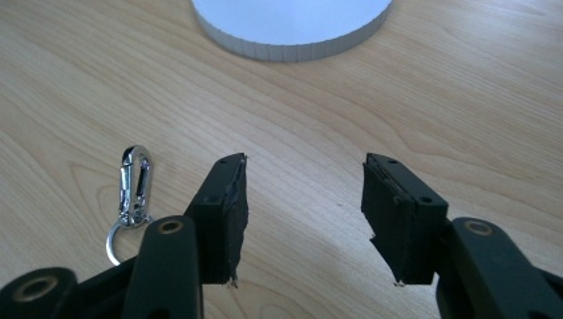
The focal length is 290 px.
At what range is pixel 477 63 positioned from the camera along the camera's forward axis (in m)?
0.201

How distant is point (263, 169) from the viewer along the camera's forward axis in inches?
6.86

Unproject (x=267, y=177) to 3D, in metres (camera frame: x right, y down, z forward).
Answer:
(-0.008, 0.011, 0.172)

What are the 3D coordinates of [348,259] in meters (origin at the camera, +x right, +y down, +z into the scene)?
(0.035, 0.052, 0.149)

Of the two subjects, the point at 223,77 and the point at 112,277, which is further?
the point at 223,77

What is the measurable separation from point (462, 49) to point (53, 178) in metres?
0.290

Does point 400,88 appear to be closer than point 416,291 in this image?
No

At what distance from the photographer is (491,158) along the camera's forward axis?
0.169 m

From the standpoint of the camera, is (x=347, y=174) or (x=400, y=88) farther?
(x=400, y=88)

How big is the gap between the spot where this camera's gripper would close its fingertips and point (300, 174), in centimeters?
5.9

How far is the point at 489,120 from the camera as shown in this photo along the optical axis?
18.0 centimetres

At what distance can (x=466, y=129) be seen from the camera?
17.9 centimetres

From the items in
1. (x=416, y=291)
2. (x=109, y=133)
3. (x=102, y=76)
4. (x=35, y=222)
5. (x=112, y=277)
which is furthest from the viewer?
(x=102, y=76)

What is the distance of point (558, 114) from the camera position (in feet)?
0.588

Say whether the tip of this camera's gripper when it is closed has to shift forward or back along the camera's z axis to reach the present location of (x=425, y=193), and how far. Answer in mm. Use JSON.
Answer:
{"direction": "back", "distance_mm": 39}

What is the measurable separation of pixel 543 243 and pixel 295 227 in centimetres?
12.8

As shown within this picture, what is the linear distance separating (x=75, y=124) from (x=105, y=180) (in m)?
0.054

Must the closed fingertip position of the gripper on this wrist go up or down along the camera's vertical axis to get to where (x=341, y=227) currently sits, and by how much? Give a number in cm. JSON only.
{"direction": "down", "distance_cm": 3.1}

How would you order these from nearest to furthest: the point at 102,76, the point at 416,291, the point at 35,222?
the point at 416,291 → the point at 35,222 → the point at 102,76

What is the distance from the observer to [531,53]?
20.1cm

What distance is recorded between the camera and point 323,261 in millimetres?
150

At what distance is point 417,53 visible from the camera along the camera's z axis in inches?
8.16

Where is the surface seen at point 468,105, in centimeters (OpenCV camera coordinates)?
(12.1, -3.5, 18.6)

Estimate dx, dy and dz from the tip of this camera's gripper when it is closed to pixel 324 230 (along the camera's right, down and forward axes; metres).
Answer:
(0.015, 0.032, 0.044)

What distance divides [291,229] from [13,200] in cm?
17.1

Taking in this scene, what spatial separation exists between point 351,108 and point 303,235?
89 mm

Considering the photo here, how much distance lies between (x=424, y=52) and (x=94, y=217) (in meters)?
0.243
